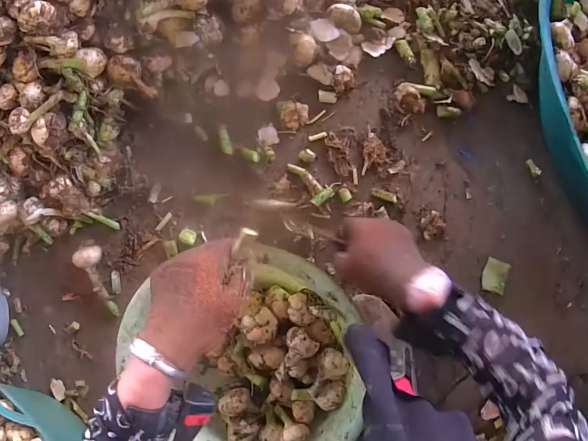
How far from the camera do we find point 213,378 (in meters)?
0.54

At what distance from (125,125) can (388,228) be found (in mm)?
477

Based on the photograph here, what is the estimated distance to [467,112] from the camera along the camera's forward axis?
1.753 ft

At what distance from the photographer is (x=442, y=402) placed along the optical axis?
0.52 metres

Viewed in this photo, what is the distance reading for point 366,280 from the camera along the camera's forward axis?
14.71 inches

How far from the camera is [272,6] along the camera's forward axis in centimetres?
48.9

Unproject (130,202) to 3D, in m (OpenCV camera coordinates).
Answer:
(-0.278, -0.035, 0.582)

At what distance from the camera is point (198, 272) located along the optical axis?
11.56 inches

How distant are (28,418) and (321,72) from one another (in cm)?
73.9

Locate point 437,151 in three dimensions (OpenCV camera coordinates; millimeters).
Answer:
(230, -112, 541)

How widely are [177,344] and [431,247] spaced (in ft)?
1.34

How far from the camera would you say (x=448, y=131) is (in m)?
0.54

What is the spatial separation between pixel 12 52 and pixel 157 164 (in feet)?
1.07

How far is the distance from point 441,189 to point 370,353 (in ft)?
1.06

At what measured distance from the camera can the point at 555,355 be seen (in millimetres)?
497

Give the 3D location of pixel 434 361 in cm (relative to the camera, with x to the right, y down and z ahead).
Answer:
(22.5, 20.7, 50.3)

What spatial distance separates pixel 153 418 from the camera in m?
0.26
